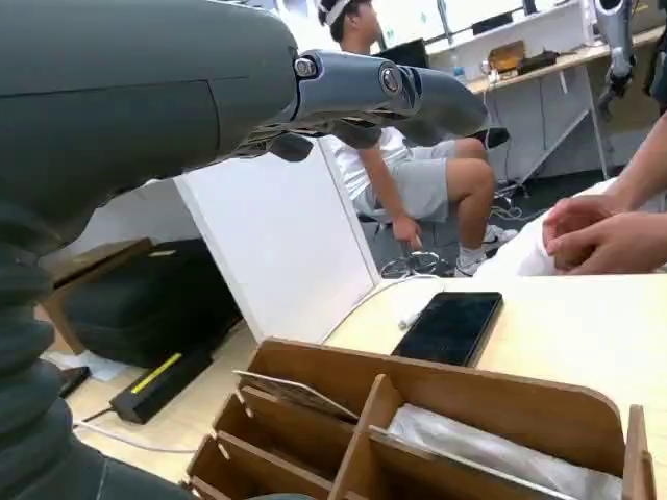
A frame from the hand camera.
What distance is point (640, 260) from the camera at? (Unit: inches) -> It's about 17 inches away.
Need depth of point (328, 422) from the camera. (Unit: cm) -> Roughly 20 centimetres.
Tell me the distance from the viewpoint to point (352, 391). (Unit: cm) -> Somewhere near 22 centimetres.
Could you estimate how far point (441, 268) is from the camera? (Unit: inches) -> Roughly 76 inches.
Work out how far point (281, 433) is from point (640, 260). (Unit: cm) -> Looks like 40 centimetres.
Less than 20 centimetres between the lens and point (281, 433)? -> no
